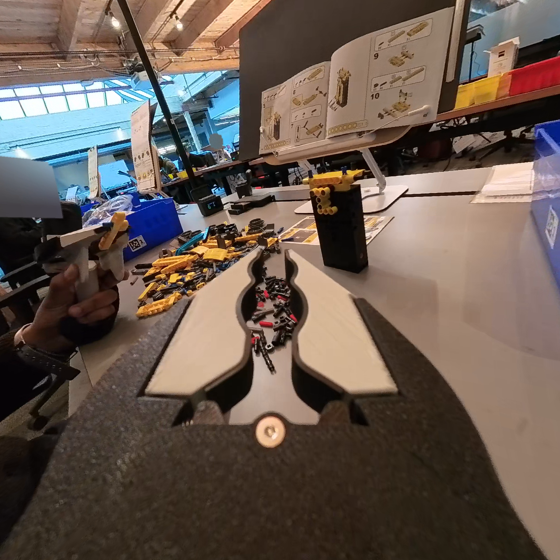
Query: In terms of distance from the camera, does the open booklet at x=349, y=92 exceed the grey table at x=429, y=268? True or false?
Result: true
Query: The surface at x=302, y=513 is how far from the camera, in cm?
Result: 4 cm
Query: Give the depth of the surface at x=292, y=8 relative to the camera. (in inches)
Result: 18 in
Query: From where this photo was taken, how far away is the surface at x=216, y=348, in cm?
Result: 8 cm
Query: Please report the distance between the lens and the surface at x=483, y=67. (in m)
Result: 2.88 m
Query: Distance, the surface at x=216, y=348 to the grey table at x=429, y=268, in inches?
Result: 11 in
